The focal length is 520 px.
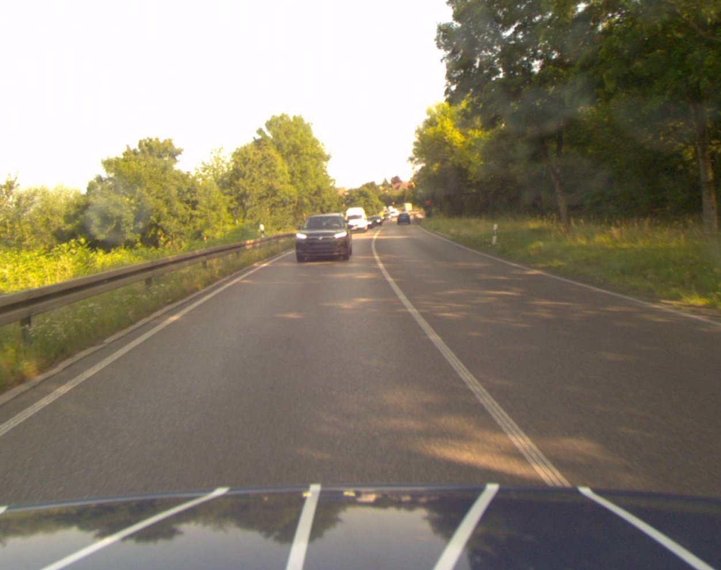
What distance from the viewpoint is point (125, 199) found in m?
27.9

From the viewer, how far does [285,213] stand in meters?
60.0

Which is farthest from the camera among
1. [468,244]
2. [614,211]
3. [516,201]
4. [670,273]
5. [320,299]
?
[516,201]

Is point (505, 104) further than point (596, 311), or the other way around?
point (505, 104)

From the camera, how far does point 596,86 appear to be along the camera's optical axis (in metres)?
17.6

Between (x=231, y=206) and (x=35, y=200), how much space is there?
14.9 m

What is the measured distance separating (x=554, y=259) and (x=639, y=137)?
15.5 meters

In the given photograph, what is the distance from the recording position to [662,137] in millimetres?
28586

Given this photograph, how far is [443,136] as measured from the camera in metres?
57.3

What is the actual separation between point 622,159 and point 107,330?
30.9 metres

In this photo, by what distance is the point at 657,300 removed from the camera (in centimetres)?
1059

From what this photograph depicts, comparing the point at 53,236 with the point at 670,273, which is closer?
the point at 670,273

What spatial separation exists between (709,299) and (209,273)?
10.4 meters

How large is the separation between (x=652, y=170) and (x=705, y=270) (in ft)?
73.9

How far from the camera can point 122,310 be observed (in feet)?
27.3

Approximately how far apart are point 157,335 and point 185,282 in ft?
12.1

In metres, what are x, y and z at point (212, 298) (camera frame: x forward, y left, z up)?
(10.87, 3.16, -0.27)

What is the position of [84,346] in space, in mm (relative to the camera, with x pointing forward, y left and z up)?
(6342, 3457, -757)

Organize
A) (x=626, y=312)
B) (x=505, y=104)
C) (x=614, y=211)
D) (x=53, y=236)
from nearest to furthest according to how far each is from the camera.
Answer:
(x=626, y=312)
(x=505, y=104)
(x=614, y=211)
(x=53, y=236)

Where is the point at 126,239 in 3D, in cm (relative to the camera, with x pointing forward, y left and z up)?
(2910, 1363, 260)

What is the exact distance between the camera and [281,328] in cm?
794

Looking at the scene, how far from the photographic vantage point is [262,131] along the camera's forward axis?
62286mm

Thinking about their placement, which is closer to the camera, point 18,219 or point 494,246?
point 494,246
